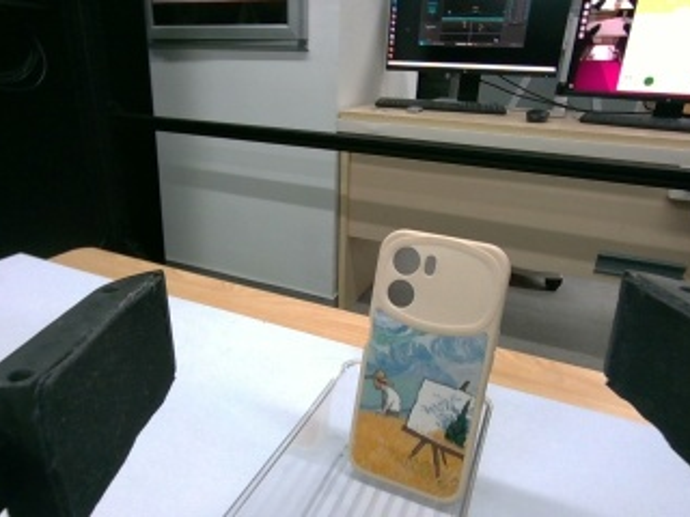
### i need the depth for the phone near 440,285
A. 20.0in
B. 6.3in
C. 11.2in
C

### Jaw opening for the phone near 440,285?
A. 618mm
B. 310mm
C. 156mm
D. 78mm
D

